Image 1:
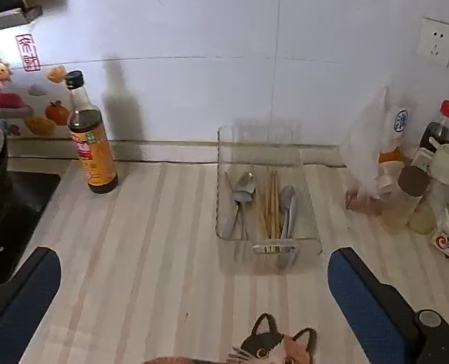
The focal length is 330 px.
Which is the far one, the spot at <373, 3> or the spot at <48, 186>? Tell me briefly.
I'd go with the spot at <48, 186>.
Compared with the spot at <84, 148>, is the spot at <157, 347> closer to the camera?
yes
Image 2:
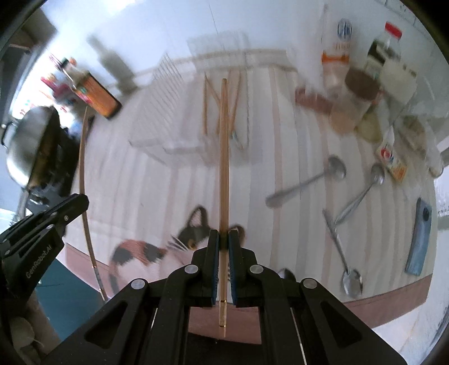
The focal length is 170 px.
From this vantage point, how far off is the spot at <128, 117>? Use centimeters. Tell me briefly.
Its depth is about 36.6 cm.
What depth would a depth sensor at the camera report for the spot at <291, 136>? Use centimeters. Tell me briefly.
About 26.6 cm from the camera.
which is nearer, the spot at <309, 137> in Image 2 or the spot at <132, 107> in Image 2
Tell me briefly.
Pretty sure it's the spot at <309, 137> in Image 2.
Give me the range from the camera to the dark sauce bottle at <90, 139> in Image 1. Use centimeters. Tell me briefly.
I'd say 50.9 cm.
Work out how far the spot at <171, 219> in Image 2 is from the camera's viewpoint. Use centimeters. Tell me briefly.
27.6 cm from the camera.
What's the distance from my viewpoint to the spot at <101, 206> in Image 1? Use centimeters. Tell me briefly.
It's about 57.5 cm away.
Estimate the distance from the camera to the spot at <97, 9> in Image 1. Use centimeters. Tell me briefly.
Roughly 44.9 cm.
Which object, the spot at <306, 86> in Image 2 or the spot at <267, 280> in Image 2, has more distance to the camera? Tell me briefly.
It would be the spot at <306, 86> in Image 2.
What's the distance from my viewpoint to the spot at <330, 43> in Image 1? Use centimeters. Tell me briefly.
Roughly 48.6 cm from the viewpoint.
